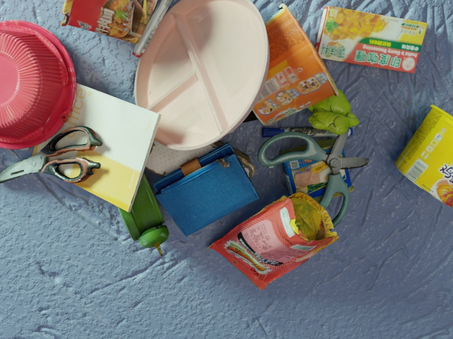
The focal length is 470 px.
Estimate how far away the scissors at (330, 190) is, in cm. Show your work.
Edges: (263, 143), (345, 213)
True size across the view ≈ 16.6 cm
Size in the image = √((345 - 263)² + (213 - 143)²) = 108 px
Distance from the camera = focal length · true size / size in the image = 470 · 16.6 / 108 = 72.2 cm
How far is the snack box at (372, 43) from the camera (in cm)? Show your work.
Edges: (318, 30), (421, 48)
True size across the view ≈ 15.8 cm
Size in the image = √((421 - 318)² + (48 - 30)²) = 105 px
Distance from the camera = focal length · true size / size in the image = 470 · 15.8 / 105 = 70.7 cm
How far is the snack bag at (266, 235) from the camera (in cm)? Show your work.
Edges: (234, 266), (323, 208)
True size across the view ≈ 16.8 cm
Size in the image = √((323 - 234)² + (266 - 208)²) = 106 px
Distance from the camera = focal length · true size / size in the image = 470 · 16.8 / 106 = 74.5 cm
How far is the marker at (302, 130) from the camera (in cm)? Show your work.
Edges: (261, 132), (352, 132)
True size across the view ≈ 14.8 cm
Size in the image = 352 - 261 = 91 px
Distance from the camera = focal length · true size / size in the image = 470 · 14.8 / 91 = 76.4 cm
